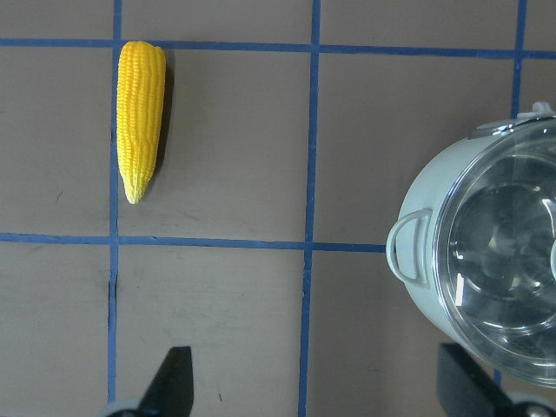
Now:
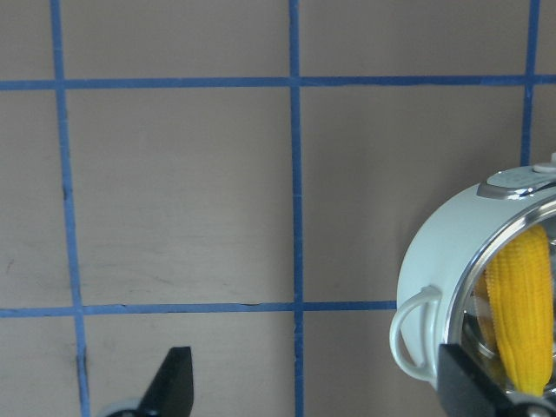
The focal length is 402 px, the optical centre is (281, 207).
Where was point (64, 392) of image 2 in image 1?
[95, 314]
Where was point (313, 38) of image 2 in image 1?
[331, 12]
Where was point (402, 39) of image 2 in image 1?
[408, 16]
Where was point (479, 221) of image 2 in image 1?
[466, 151]
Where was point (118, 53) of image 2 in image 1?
[166, 18]
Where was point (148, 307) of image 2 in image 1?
[176, 239]
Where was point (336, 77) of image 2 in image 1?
[350, 46]
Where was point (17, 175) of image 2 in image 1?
[73, 117]
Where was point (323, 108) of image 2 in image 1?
[338, 71]
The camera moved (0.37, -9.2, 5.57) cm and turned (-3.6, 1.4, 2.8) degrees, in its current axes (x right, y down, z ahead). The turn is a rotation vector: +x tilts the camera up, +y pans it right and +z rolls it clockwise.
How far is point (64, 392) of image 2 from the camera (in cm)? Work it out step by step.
Match in image 1: (95, 314)
Lens distortion: small
Corrected for the turn = (95, 314) rotated by (3.6, -1.4, -2.8) degrees = (91, 298)
Parallax in y = 298 - 392 = -94 px
Pixels from centre = 298 - 207 = 91 px
Depth = (focal length · move down - pixels from centre · move ahead) / parallax = (402 · (-9.2) - 91 · 5.57) / (-94) = (-3698.4 - 506.87) / (-94) = -4205.27 / (-94) = 44.7 cm
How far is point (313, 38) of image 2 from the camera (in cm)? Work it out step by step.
Match in image 1: (331, 12)
Lens distortion: small
Corrected for the turn = (331, 12) rotated by (3.6, -1.4, -2.8) degrees = (312, -22)
Parallax in y = -22 - 38 = -60 px
Pixels from centre = -22 - 207 = -229 px
Depth = (focal length · move down - pixels from centre · move ahead) / parallax = (402 · (-9.2) - (-229) · 5.57) / (-60) = (-3698.4 - (-1275.53)) / (-60) = -2422.87 / (-60) = 40.4 cm
